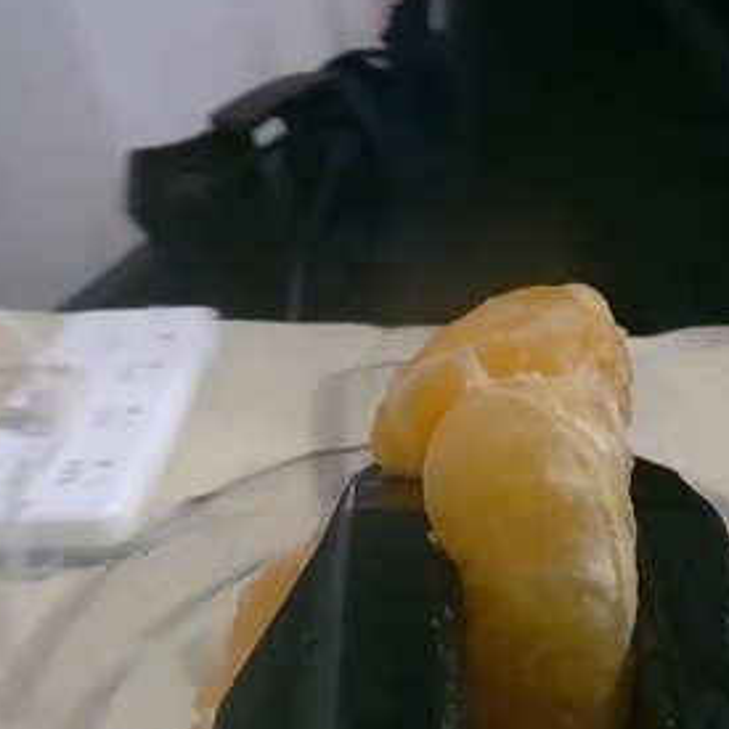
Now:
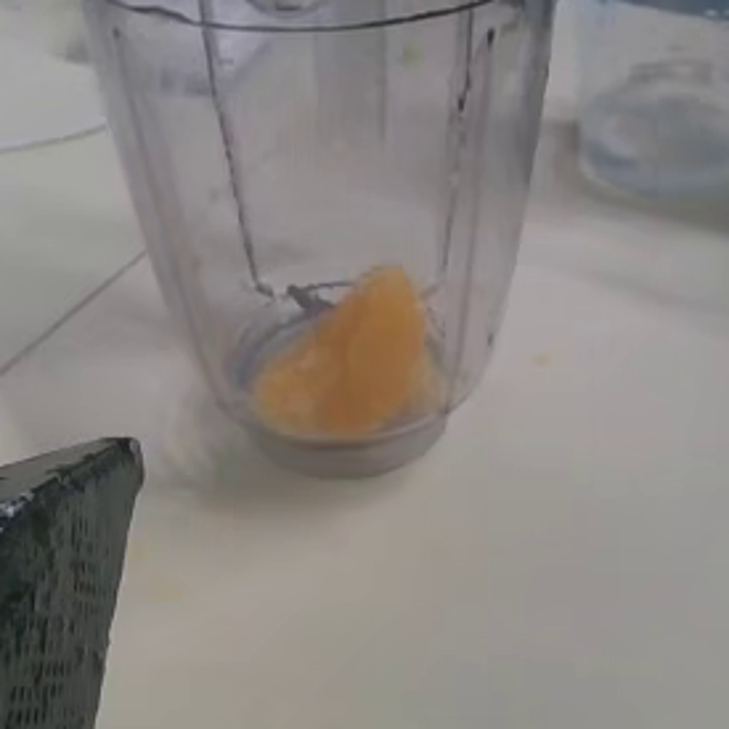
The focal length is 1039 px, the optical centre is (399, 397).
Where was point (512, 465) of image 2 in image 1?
out of view
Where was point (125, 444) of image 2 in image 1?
on the gripper
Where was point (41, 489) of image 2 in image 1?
on the gripper
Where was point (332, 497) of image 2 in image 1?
out of view
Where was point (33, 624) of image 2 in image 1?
on the gripper
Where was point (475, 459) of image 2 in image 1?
out of view
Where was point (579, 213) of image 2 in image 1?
hidden
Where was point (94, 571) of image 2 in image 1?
on the gripper
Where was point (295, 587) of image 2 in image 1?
out of view
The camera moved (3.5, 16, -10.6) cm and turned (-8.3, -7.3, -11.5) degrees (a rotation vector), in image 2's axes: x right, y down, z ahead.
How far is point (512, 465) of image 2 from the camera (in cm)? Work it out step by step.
Match in image 1: out of view, so can't triangulate
Depth ≈ 34.5 cm
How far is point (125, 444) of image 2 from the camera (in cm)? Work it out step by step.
Match in image 1: it moves with the camera, so can't triangulate
Depth ≈ 10.0 cm
